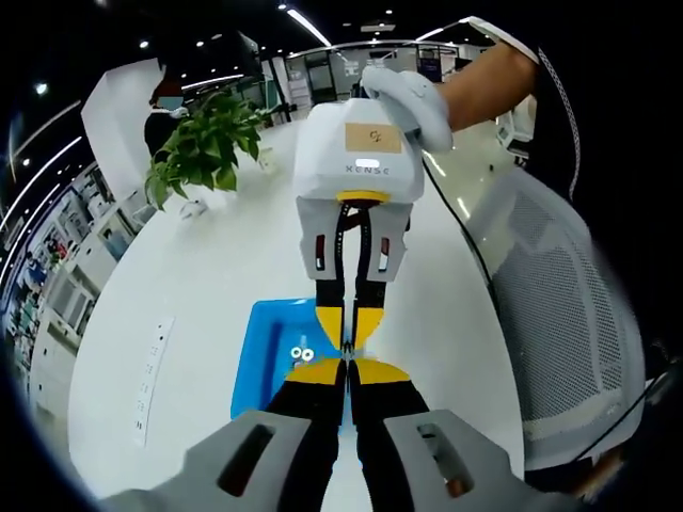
Operator: Which one is more distant from the lens: the spot at pixel 194,230 or the container near 261,357? Reply in plain English.
Robot: Farther: the spot at pixel 194,230
Operator: From where the camera sits, does the spot at pixel 280,262 lie nearer than the spot at pixel 322,84? (yes/no)
Robot: Yes.
Operator: Which is farther from the spot the photo was taken from, the spot at pixel 204,362 or the spot at pixel 285,132? Reply in plain English.
Robot: That's the spot at pixel 285,132.
Operator: At what distance from the camera does the spot at pixel 404,358 appear? Reply in plain English.
Robot: Maybe 0.254 metres.
Operator: In the actual world, the spot at pixel 280,262 is how far from the container near 261,357? Reply in plain English.
Robot: Straight line: 0.187 metres.
Operator: Range to the spot at pixel 399,365? Reply in plain English.
Robot: It's about 0.250 metres away.
